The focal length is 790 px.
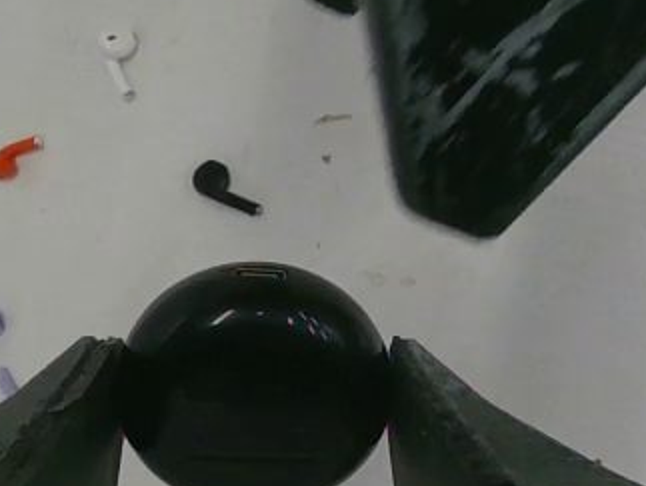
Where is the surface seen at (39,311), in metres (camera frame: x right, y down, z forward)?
(-0.138, 0.033, 0.371)

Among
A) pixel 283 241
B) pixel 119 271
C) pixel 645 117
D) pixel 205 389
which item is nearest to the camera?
pixel 205 389

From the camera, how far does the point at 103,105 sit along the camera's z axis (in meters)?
0.36

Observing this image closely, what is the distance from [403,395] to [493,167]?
0.197ft

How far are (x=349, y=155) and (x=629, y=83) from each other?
246 mm

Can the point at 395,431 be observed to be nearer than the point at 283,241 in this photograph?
Yes

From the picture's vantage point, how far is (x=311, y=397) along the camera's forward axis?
0.430 feet

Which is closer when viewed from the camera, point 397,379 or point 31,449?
point 31,449

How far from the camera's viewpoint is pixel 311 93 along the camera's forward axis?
0.33 m

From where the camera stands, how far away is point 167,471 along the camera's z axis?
13.7cm

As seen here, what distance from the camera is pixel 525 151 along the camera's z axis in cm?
8.0

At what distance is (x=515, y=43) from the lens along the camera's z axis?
2.84 inches

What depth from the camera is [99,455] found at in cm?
11.9

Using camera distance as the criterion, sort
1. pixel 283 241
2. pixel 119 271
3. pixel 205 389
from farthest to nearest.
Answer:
pixel 119 271 > pixel 283 241 > pixel 205 389

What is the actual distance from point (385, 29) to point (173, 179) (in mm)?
287

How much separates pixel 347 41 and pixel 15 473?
26.5 cm

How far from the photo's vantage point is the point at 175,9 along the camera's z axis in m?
0.35

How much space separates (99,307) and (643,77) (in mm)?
316

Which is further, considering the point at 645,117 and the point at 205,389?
the point at 645,117

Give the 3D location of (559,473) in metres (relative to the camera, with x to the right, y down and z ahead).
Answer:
(0.025, 0.025, 0.086)

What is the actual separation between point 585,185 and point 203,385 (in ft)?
0.67

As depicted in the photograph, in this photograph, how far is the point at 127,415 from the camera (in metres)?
0.13

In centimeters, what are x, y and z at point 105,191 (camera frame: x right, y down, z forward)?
(-10.2, -2.4, 35.9)
